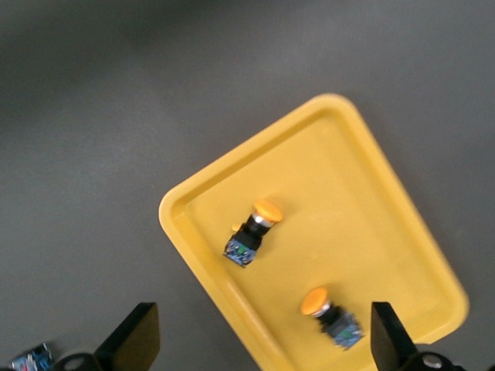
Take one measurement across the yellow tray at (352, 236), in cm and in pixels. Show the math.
Actual span ~ 26.7 cm
Opposite edges: (222, 314), (409, 198)
Apparent span = sqrt((409 - 222)**2 + (314 - 198)**2) = 220 px
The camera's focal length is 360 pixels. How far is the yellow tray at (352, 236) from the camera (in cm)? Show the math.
Depth = focal length * actual span / apparent span = 360 * 26.7 / 220 = 43.7 cm
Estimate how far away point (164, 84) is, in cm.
43.6
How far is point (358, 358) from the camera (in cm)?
47.4
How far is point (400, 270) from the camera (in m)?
0.466
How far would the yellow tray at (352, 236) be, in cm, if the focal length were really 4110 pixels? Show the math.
Depth = focal length * actual span / apparent span = 4110 * 26.7 / 220 = 498.8 cm
